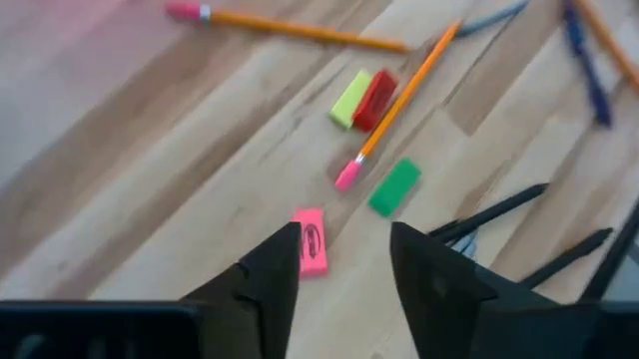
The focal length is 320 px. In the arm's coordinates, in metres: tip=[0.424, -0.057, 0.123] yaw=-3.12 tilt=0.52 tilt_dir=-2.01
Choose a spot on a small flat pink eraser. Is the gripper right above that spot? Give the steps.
Small flat pink eraser: at (311, 240)
Spot straight below the gripper: (289, 228)
Gap right in the image ≈ 0.016 m
Gap up in the image ≈ -0.009 m
Image right, in the arm's axes = (cos(yaw), sin(yaw)) = (cos(-3.12), sin(-3.12)) = (-1.000, -0.022)
Image up, in the arm's axes = (-sin(yaw), cos(yaw)) = (0.022, -1.000)
Move = gap right · image right + gap up · image up = 0.016 · (-1.000, -0.022) + (-0.009) · (0.022, -1.000) = (-0.016, 0.009) m
Goal = tip + move = (0.424, -0.057) + (-0.016, 0.009) = (0.408, -0.048) m
Length of the move = √((-0.016)² + 0.009²) = 0.018 m
Lined up (within 0.02 m)? 0.018 < 0.02, so yes
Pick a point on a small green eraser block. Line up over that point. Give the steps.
Small green eraser block: at (393, 186)
Spot straight below the gripper: (289, 228)
Gap right in the image ≈ 0.084 m
Gap up in the image ≈ 0.033 m
Image right, in the arm's axes = (cos(yaw), sin(yaw)) = (cos(-3.12), sin(-3.12)) = (-1.000, -0.022)
Image up, in the arm's axes = (-sin(yaw), cos(yaw)) = (0.022, -1.000)
Move = gap right · image right + gap up · image up = 0.084 · (-1.000, -0.022) + 0.033 · (0.022, -1.000) = (-0.083, -0.035) m
Goal = tip + move = (0.424, -0.057) + (-0.083, -0.035) = (0.341, -0.092) m
Length of the move = √((-0.083)² + (-0.035)²) = 0.090 m
Lined up before moving (within 0.02 m)? 0.090 ≥ 0.02, so no
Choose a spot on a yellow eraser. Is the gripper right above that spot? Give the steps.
Yellow eraser: at (350, 98)
Spot straight below the gripper: (289, 228)
Gap right in the image ≈ 0.047 m
Gap up in the image ≈ 0.104 m
Image right, in the arm's axes = (cos(yaw), sin(yaw)) = (cos(-3.12), sin(-3.12)) = (-1.000, -0.022)
Image up, in the arm's axes = (-sin(yaw), cos(yaw)) = (0.022, -1.000)
Move = gap right · image right + gap up · image up = 0.047 · (-1.000, -0.022) + 0.104 · (0.022, -1.000) = (-0.045, -0.105) m
Goal = tip + move = (0.424, -0.057) + (-0.045, -0.105) = (0.379, -0.162) m
Length of the move = √((-0.045)² + (-0.105)²) = 0.114 m
Lined up (within 0.02 m)? 0.114 ≥ 0.02, so no
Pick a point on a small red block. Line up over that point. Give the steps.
Small red block: at (376, 98)
Spot straight below the gripper: (289, 228)
Gap right in the image ≈ 0.066 m
Gap up in the image ≈ 0.103 m
Image right, in the arm's axes = (cos(yaw), sin(yaw)) = (cos(-3.12), sin(-3.12)) = (-1.000, -0.022)
Image up, in the arm's axes = (-sin(yaw), cos(yaw)) = (0.022, -1.000)
Move = gap right · image right + gap up · image up = 0.066 · (-1.000, -0.022) + 0.103 · (0.022, -1.000) = (-0.064, -0.104) m
Goal = tip + move = (0.424, -0.057) + (-0.064, -0.104) = (0.360, -0.161) m
Length of the move = √((-0.064)² + (-0.104)²) = 0.122 m
Lined up before moving (within 0.02 m)? 0.122 ≥ 0.02, so no
